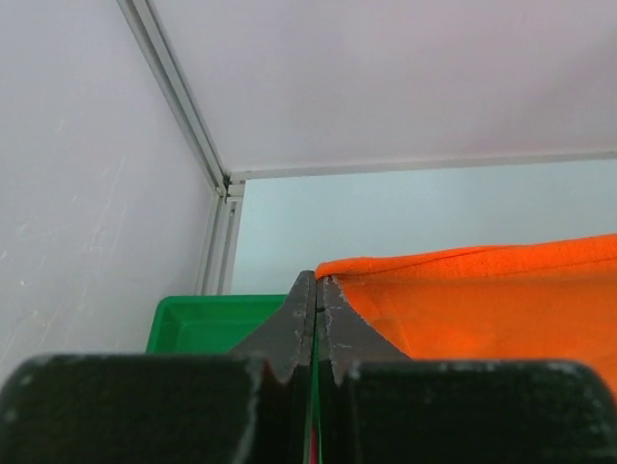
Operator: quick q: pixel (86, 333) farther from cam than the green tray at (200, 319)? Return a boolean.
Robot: false
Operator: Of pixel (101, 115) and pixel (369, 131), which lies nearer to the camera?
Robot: pixel (101, 115)
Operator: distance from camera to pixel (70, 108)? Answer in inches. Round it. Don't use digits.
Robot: eighteen inches
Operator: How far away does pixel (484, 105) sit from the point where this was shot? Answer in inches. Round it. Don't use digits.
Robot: twenty-seven inches
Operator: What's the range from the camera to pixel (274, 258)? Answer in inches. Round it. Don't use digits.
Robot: twenty-eight inches
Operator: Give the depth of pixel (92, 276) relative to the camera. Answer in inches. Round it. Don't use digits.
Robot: nineteen inches
